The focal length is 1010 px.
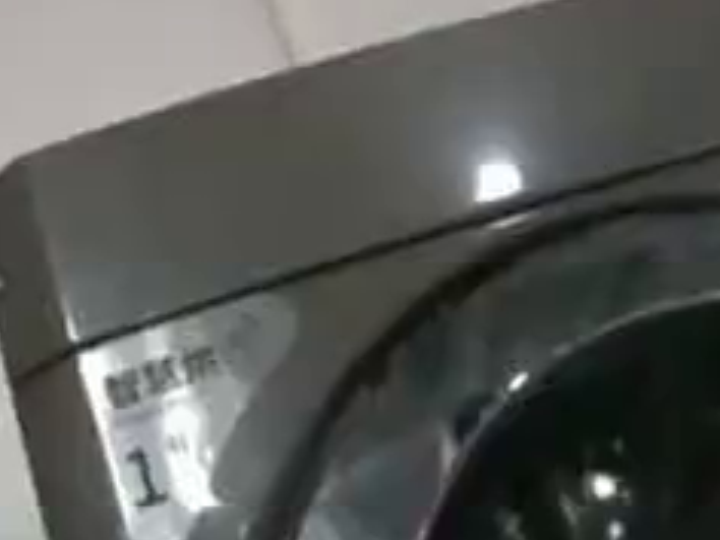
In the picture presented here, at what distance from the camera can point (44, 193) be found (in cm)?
60.0

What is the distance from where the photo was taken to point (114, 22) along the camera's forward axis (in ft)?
4.907

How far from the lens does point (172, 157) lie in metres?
0.617

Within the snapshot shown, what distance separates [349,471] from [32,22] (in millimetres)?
1175

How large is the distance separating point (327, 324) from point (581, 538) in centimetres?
18.4

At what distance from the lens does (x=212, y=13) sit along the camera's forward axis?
1513mm

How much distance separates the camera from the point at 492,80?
65.7 centimetres

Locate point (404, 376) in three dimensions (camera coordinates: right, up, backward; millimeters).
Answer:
(23, -58, -539)

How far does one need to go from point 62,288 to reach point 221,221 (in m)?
0.100

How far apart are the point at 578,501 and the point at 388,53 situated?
304 millimetres

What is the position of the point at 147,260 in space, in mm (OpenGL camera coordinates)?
(-123, 4, -583)

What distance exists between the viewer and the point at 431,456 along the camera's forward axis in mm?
516

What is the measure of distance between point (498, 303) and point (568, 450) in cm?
8.9

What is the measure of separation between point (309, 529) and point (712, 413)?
0.780 feet

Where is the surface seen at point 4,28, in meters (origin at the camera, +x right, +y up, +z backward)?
(-0.515, 0.343, -1.481)

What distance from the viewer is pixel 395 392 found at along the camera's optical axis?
1.757 ft

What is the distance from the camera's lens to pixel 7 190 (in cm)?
60.8

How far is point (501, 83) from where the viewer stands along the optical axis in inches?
25.84
